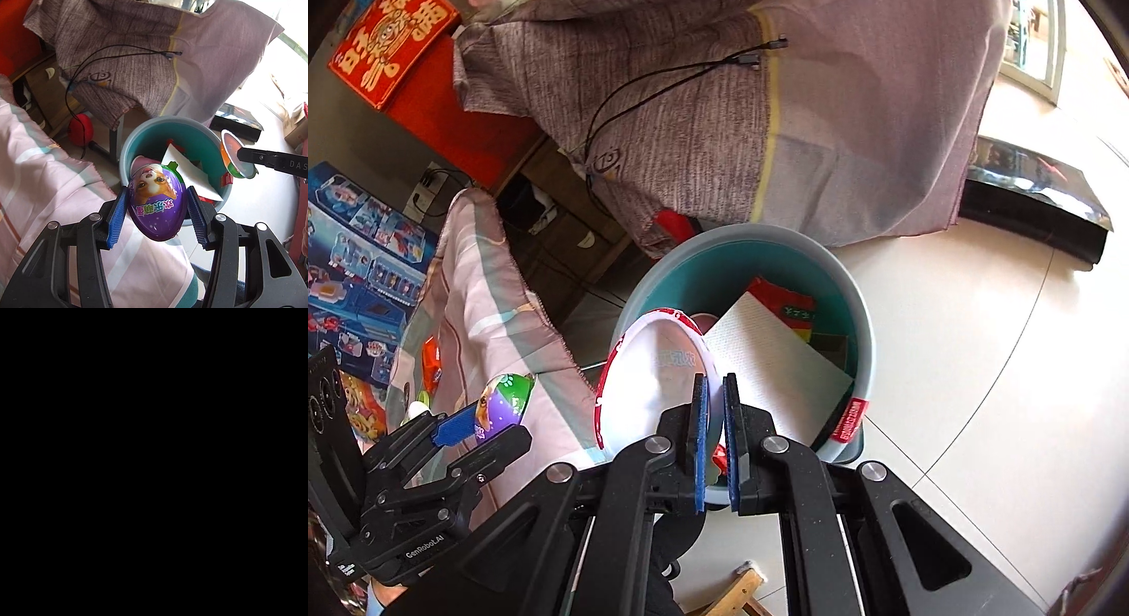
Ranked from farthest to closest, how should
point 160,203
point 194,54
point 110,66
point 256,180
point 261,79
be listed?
point 261,79, point 256,180, point 194,54, point 110,66, point 160,203

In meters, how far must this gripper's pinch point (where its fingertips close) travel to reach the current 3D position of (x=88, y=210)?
0.086

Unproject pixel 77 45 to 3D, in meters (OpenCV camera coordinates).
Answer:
(-0.232, -0.325, 0.300)

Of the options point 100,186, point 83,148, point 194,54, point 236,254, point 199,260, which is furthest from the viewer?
point 83,148

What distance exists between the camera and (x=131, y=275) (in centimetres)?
11.9

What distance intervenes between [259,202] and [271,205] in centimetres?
12.5

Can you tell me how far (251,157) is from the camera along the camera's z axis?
151 mm

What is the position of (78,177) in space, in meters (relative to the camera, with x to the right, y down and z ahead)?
(-0.097, 0.029, 0.167)

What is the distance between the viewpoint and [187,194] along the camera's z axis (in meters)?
0.111

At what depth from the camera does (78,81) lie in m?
0.319

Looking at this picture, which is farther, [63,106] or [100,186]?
[63,106]

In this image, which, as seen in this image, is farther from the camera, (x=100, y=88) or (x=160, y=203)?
(x=100, y=88)

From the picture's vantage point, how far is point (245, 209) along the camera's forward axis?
26.26 inches

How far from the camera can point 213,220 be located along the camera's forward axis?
7.2 centimetres

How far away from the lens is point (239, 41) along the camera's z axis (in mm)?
299

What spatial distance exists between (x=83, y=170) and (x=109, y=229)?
0.450ft

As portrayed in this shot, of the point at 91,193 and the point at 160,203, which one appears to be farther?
the point at 91,193

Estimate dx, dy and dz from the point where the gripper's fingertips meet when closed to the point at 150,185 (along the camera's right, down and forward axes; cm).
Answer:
(-0.5, -1.2, -2.6)

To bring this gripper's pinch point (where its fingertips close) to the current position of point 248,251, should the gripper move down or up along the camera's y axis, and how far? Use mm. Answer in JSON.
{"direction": "down", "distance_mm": 20}

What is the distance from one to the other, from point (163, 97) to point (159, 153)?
0.481ft

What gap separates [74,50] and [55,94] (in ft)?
0.777

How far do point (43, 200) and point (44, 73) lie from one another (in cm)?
49.2

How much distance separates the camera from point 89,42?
32.4 cm

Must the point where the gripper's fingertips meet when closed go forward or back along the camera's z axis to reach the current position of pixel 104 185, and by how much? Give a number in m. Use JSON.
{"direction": "forward", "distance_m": 0.087}

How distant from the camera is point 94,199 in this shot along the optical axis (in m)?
0.168

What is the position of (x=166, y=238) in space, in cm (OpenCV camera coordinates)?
(0.9, 6.4, 9.7)

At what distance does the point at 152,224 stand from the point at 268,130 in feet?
4.729
